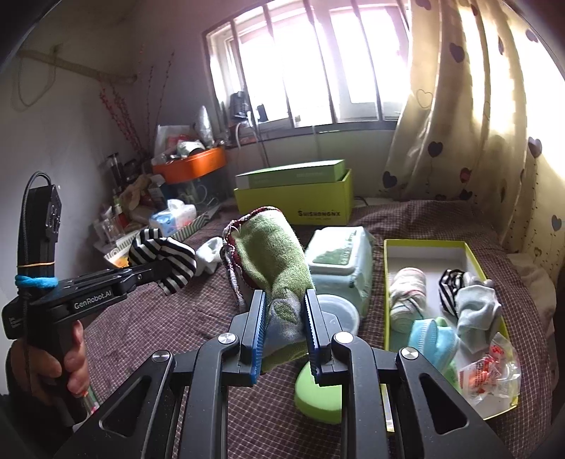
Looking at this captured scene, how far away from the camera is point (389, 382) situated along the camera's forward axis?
6.2 centimetres

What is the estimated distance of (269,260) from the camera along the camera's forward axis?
5.31 inches

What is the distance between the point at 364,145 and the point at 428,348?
56.4cm

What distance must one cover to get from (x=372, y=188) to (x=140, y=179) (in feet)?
2.959

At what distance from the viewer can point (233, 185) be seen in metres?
0.830

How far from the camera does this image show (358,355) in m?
0.067

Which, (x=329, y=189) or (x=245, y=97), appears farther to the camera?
(x=245, y=97)

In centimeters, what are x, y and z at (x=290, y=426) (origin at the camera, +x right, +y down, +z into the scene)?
(0.8, 18.1, 15.2)

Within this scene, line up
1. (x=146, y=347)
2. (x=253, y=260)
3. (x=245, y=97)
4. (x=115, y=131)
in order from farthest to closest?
(x=115, y=131)
(x=245, y=97)
(x=146, y=347)
(x=253, y=260)

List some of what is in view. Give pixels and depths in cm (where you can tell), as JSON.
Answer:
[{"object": "green round lid", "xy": [318, 392], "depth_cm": 13.6}, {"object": "open yellow-green tray", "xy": [469, 255]}, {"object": "rolled green towel", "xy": [271, 247], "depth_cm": 13.8}, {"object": "lidded plastic tub", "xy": [338, 314]}]

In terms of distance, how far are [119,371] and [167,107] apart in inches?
37.78

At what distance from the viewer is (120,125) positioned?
707 mm

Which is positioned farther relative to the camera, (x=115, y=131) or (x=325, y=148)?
(x=115, y=131)

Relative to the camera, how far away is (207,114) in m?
0.717

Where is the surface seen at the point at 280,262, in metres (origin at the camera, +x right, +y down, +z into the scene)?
(-0.001, 0.014, 0.130)

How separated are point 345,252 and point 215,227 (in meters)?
0.416

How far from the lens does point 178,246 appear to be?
202 millimetres

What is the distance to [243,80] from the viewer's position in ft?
1.989
